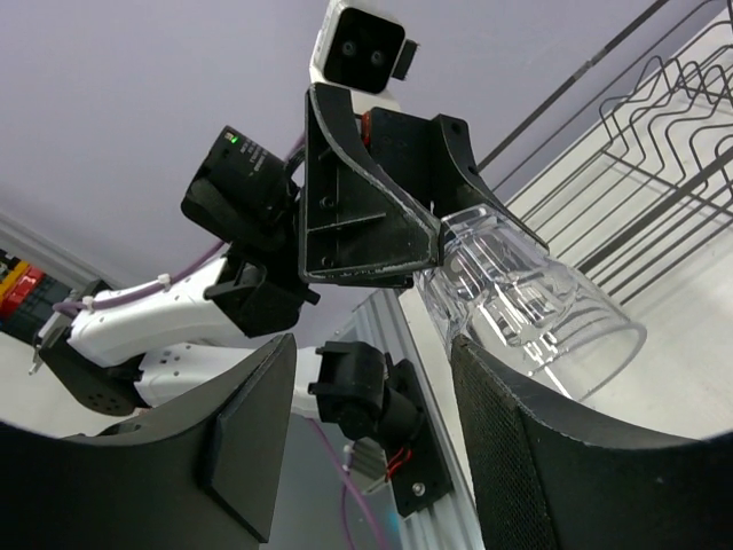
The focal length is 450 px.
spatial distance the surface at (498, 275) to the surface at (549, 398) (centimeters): 7
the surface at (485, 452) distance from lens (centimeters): 10
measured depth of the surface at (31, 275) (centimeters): 272
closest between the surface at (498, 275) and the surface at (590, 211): surface at (498, 275)
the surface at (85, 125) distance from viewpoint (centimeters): 57
